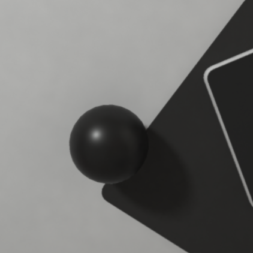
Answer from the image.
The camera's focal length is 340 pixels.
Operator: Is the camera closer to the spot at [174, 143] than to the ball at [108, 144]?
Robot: nope
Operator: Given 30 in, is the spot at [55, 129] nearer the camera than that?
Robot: yep
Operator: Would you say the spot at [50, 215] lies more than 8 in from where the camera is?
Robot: yep
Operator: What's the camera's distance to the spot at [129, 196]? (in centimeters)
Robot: 34.0 cm
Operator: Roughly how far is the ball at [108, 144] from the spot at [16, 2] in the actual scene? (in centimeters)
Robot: 14.8 cm
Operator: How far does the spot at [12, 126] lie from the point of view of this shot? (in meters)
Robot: 0.324 m
